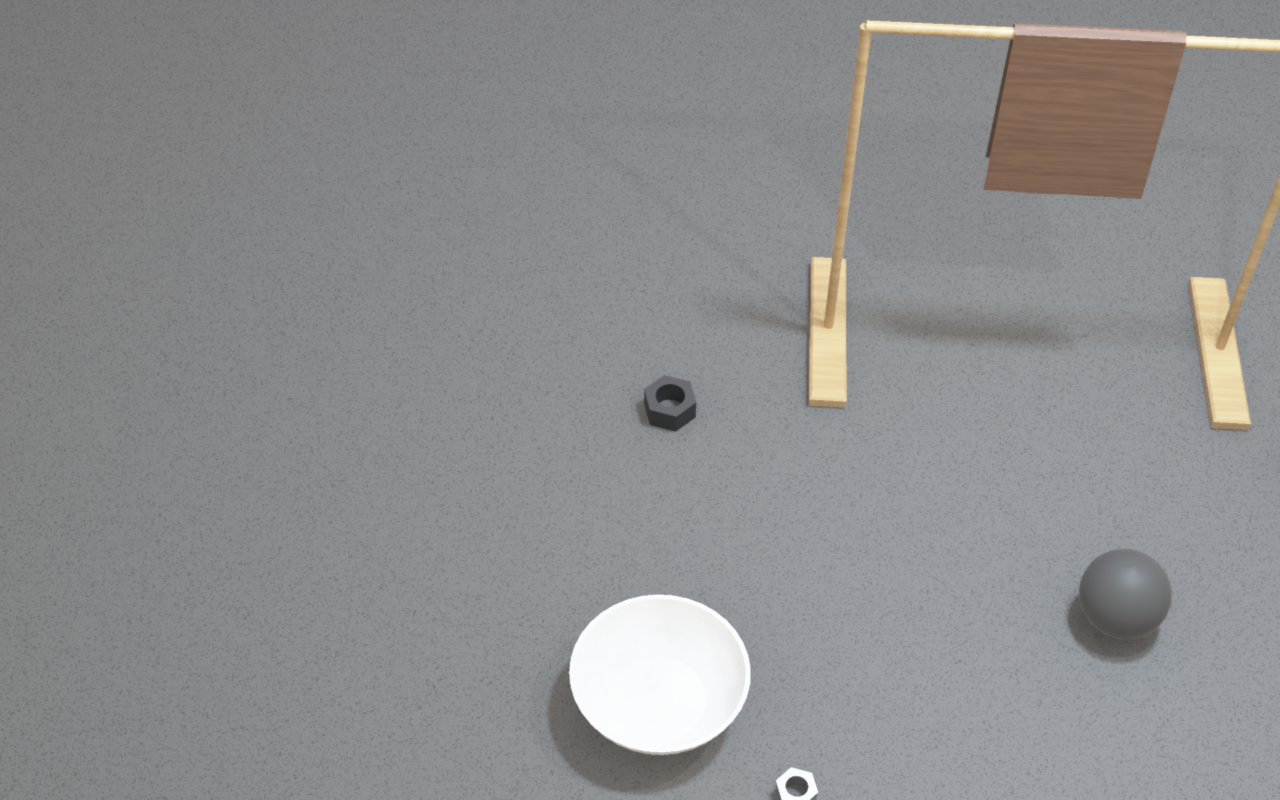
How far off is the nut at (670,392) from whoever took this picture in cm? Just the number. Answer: 152
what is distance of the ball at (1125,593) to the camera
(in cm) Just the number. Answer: 134
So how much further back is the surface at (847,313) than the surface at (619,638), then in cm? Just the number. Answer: 23
